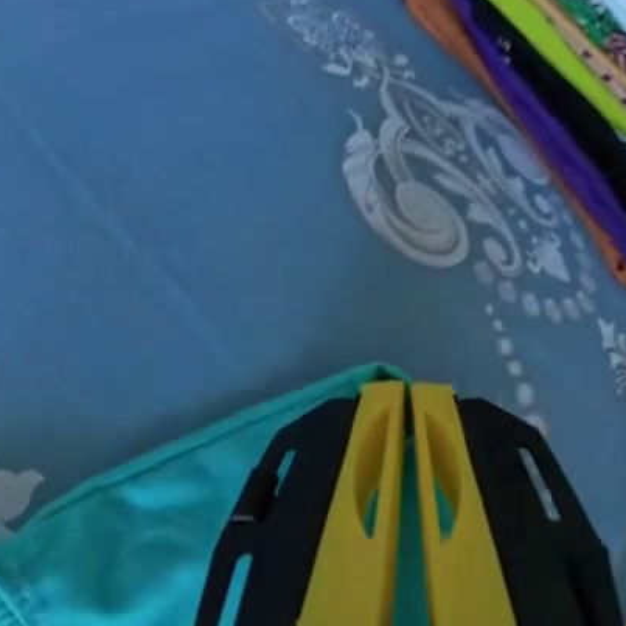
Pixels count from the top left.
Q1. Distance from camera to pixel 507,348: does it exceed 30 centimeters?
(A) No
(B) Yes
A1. B

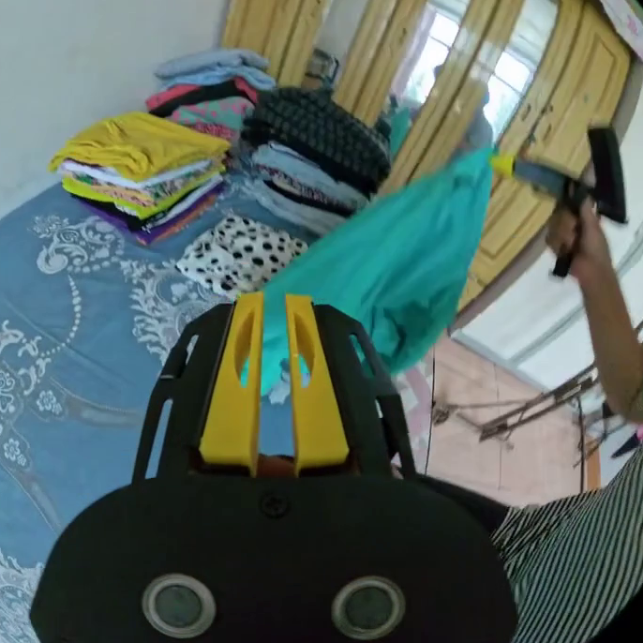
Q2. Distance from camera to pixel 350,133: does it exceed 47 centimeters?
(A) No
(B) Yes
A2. B

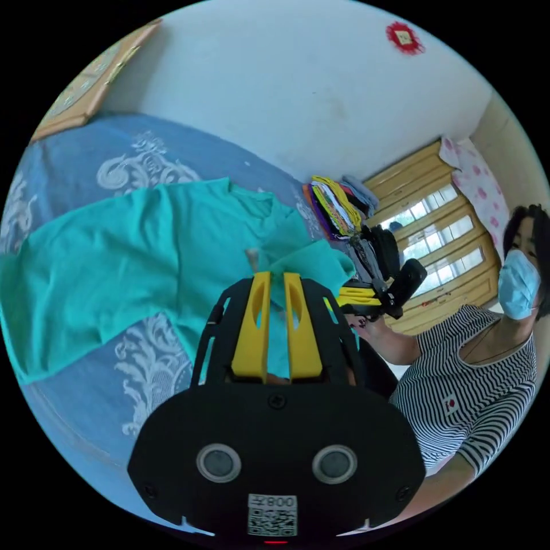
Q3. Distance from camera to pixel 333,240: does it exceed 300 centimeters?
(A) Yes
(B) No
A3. B

